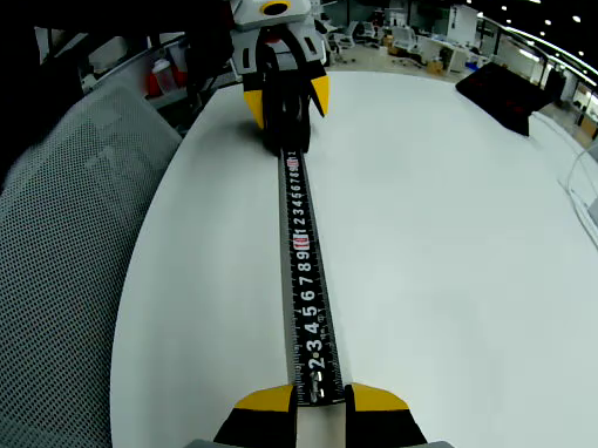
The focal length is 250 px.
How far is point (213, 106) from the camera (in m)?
0.377
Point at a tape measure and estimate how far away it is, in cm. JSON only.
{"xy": [317, 377], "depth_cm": 11.6}
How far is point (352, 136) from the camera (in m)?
0.252
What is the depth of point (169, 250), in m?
0.175
